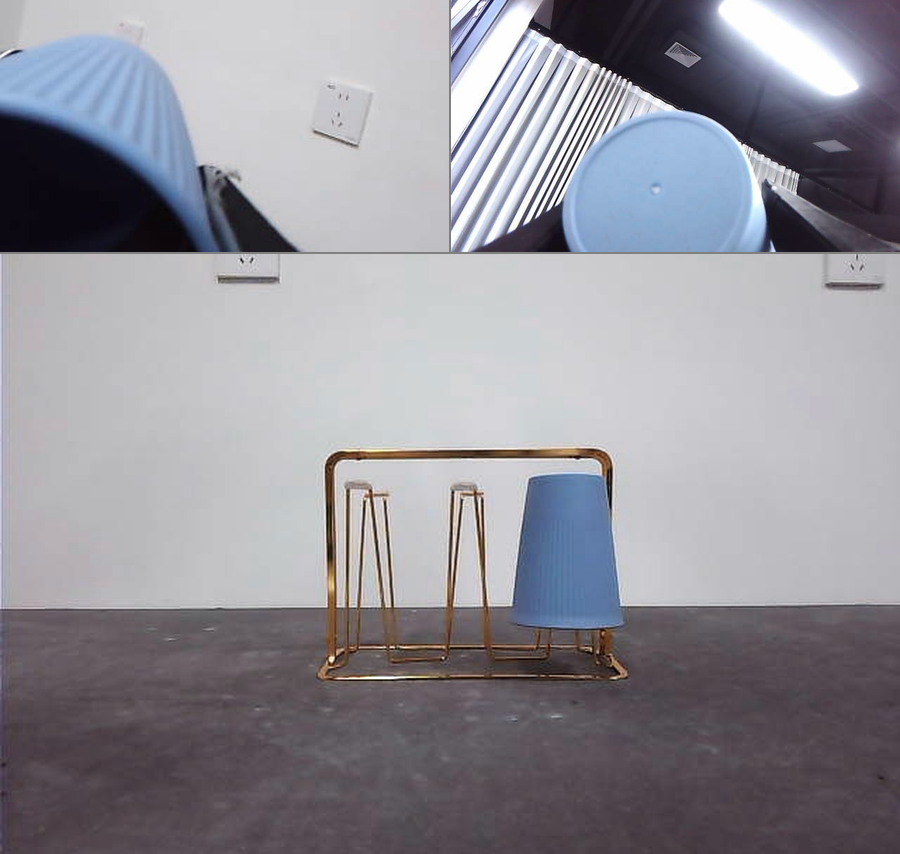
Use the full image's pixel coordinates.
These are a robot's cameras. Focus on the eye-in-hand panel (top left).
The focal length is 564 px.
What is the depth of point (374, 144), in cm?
86.7
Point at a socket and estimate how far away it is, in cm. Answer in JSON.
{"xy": [341, 109], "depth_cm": 90.1}
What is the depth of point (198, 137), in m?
1.07
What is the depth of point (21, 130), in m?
0.18
